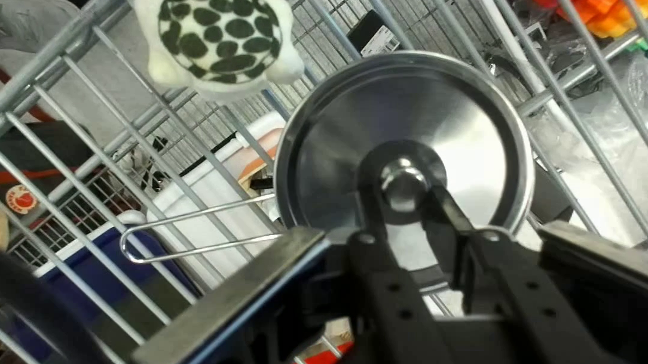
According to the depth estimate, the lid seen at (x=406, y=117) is 17.1 centimeters from the camera.
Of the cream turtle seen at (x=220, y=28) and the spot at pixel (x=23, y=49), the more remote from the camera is the spot at pixel (x=23, y=49).
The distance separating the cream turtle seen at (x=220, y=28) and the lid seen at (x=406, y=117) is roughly 7.7 centimeters.
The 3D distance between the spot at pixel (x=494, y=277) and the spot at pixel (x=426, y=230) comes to 5.5 centimeters.
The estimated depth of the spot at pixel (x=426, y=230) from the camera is 15.7 centimeters.
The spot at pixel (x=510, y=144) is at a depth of 17.1 centimeters.
